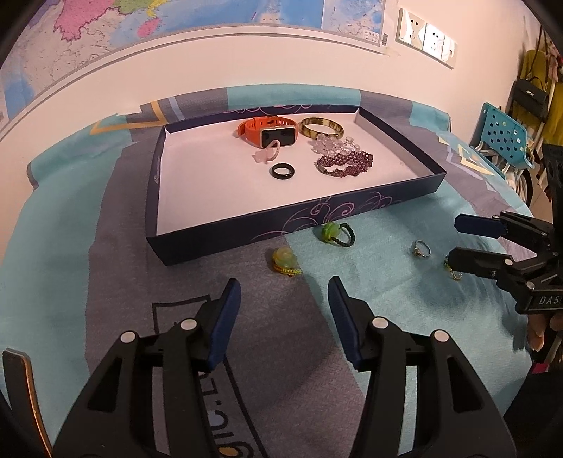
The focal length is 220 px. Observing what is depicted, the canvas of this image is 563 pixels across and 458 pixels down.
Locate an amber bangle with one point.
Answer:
(321, 128)

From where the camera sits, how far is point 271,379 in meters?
0.097

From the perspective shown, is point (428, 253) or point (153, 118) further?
point (153, 118)

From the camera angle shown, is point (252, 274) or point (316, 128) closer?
point (252, 274)

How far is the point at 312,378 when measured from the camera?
9.8cm

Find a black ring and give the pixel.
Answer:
(282,172)

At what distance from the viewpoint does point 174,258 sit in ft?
0.434

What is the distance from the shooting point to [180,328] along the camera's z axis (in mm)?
70

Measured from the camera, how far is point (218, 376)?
0.095m

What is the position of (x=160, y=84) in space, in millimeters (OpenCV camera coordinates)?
(-193, -223, 244)

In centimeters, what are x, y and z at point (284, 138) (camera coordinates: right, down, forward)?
(0.1, -10.2, 23.5)

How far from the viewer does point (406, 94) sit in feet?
1.274

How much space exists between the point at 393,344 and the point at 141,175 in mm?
256

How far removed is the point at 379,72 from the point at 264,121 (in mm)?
300

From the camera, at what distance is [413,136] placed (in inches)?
12.57

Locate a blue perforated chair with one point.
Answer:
(503, 137)

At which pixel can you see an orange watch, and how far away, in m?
(269, 132), 0.223 m

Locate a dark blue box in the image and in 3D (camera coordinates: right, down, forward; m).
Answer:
(246,231), at (-0.024, 0.003, 0.141)

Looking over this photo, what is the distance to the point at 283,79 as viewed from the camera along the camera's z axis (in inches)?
12.19

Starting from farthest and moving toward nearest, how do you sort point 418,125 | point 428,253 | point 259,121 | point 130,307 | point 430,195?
point 418,125, point 259,121, point 430,195, point 428,253, point 130,307

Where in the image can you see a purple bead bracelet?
[345,163]

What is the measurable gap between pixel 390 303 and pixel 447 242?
10.1 cm

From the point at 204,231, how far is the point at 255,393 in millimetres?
99
